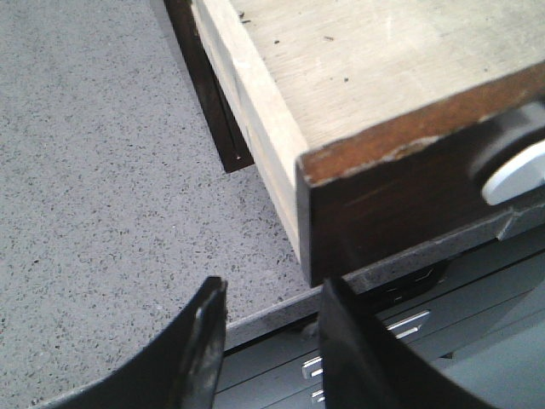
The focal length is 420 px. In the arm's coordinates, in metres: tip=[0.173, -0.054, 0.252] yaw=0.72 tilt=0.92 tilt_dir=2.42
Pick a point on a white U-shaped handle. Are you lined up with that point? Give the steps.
White U-shaped handle: at (521, 174)
Where the gripper would land, going straight down: (304, 380)
Gap right in the image ≈ 0.068 m
Gap up in the image ≈ 0.031 m
Image right, in the arm's axes = (cos(yaw), sin(yaw)) = (cos(0.72), sin(0.72)) = (0.752, 0.659)
Image up, in the arm's axes = (-sin(yaw), cos(yaw)) = (-0.659, 0.752)
Move = gap right · image right + gap up · image up = 0.068 · (0.752, 0.659) + 0.031 · (-0.659, 0.752) = (0.031, 0.068) m
Target = tip + move = (0.173, -0.054) + (0.031, 0.068) = (0.204, 0.014) m
Distance to move = √(0.031² + 0.068²) = 0.075 m
Lined up (within 0.02 m)? 0.075 ≥ 0.02, so no
